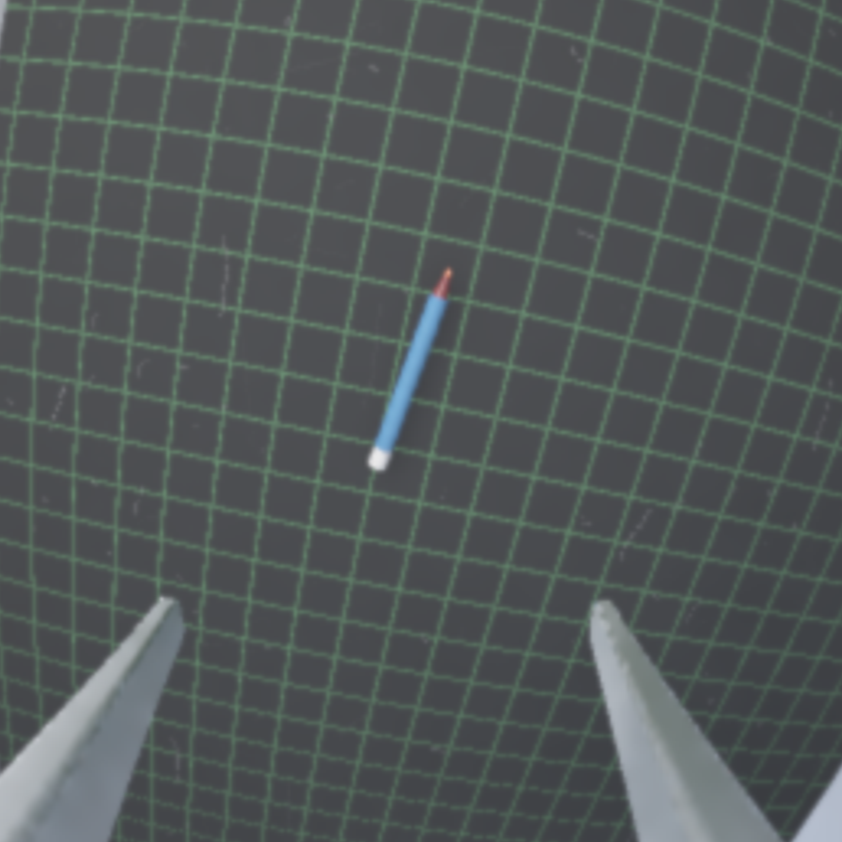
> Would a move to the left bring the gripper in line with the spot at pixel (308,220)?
yes
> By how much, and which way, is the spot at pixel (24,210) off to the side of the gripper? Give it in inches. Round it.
7 inches to the left
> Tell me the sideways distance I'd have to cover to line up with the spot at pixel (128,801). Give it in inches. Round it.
7 inches to the left
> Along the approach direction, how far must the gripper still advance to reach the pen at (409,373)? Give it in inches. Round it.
7 inches
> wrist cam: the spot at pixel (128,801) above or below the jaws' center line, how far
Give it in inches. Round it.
10 inches down
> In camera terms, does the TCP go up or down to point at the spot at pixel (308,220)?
up
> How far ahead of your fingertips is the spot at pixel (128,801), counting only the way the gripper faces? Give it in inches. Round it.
7 inches
